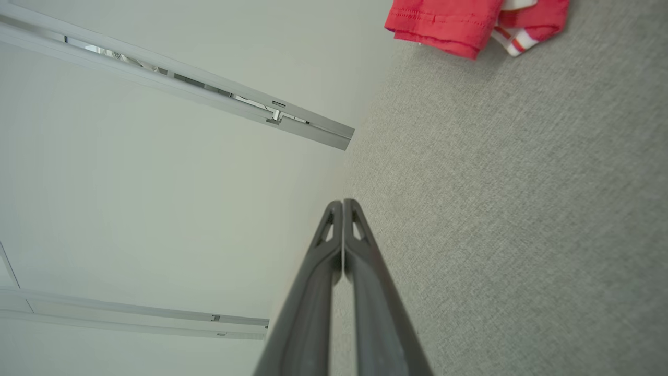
camera-to-point at (x=434, y=41) distance (inches): 8.6
depth to the point at (x=344, y=108) (inches): 28.0
the point at (x=457, y=266) distance from lens (inches): 6.8
